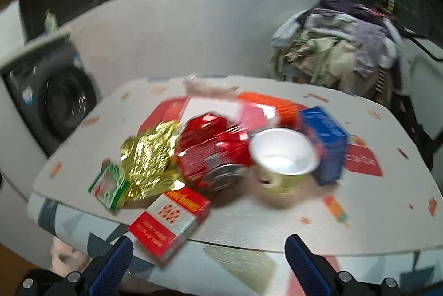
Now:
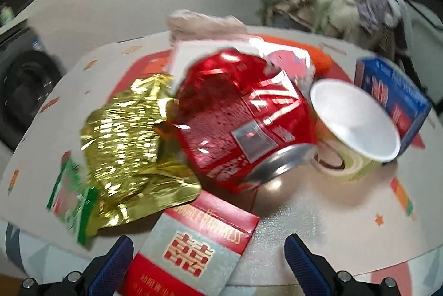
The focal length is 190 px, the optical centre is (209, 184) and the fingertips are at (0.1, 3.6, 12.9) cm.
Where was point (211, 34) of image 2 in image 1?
[211, 94]
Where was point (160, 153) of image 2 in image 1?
[167, 165]
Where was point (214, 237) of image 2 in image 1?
[184, 207]
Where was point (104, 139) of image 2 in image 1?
[137, 155]
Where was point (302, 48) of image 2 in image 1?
[271, 105]
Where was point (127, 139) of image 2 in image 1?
[151, 156]
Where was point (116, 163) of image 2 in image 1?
[142, 168]
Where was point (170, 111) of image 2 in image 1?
[176, 144]
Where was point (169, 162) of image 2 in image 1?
[172, 171]
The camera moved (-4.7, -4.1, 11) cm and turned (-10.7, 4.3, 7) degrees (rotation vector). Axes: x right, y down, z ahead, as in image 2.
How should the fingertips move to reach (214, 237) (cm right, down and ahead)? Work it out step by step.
Same point in image 1: (184, 207)
Lens distortion: small
With the camera's turn undone = (184, 207) rotated by (10.7, -4.3, -7) degrees = (170, 175)
Disparity in y = 175 - 237 = -62 px
Pixels from centre = 175 - 184 = -9 px
Depth = (focal length · move down - pixels from centre · move ahead) / disparity = (190 · (-4.1) - (-9) · 11) / (-62) = (-779 - (-99)) / (-62) = -680 / (-62) = 11.0 cm
Right of the camera = (x - centre x) · depth / focal length = (214 - 209) · 11.0 / 190 = 0.3 cm
Down from the camera = (y - centre y) · depth / focal length = (237 - 184) · 11.0 / 190 = 3.1 cm
From the fingertips = (right, down, depth) - fingertips = (0.3, 3.1, 11.0) - (0.1, 3.6, 12.9) = (0.2, -0.5, -1.9) cm
If I closed now, would that point be between the fingertips? maybe
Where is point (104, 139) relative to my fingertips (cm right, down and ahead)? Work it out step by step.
Same point in image 1: (137, 155)
Lens distortion: too large to triangulate
Depth ≈ 14.1 cm
Right of the camera ≈ -8.9 cm
Down from the camera ≈ -3.8 cm
From the fingertips = (right, down, depth) - fingertips = (-8.9, -3.8, 14.1) - (0.1, 3.6, 12.9) = (-9.0, -7.4, 1.2) cm
If I closed now, would that point be between the fingertips? no
